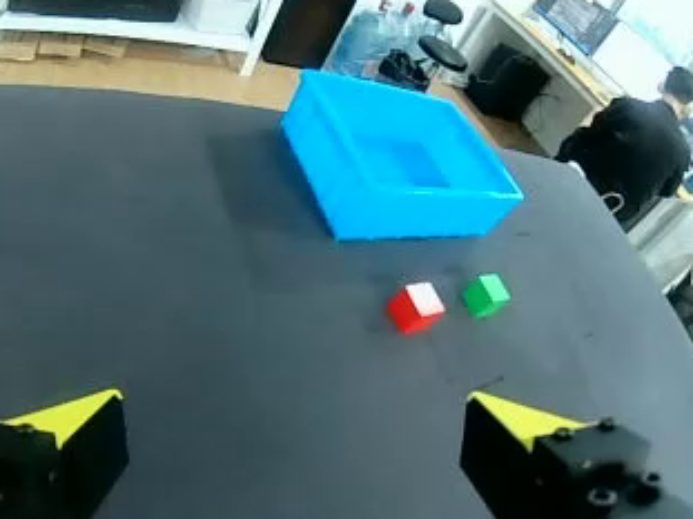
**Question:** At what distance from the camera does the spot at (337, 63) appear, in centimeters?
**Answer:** It's roughly 225.9 cm from the lens.

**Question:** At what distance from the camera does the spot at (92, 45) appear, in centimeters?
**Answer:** It's roughly 144.3 cm from the lens.

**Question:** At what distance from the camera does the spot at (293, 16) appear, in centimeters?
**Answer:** It's roughly 188.2 cm from the lens.

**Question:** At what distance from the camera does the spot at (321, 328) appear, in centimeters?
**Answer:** It's roughly 34.7 cm from the lens.

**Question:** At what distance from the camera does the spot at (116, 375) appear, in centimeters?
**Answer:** It's roughly 24.8 cm from the lens.

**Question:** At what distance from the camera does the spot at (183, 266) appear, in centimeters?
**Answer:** It's roughly 32.0 cm from the lens.

